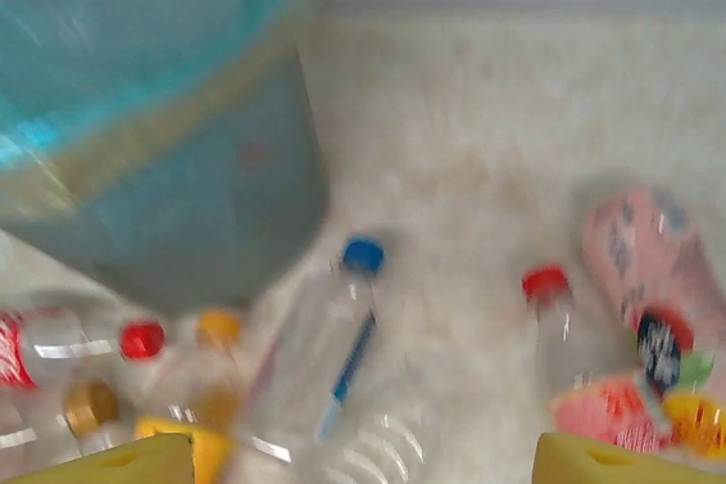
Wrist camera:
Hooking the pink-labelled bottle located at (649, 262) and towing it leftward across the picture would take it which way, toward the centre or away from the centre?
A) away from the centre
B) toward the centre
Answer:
B)
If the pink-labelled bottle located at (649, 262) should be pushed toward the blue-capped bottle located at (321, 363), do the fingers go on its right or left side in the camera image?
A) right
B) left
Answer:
A)
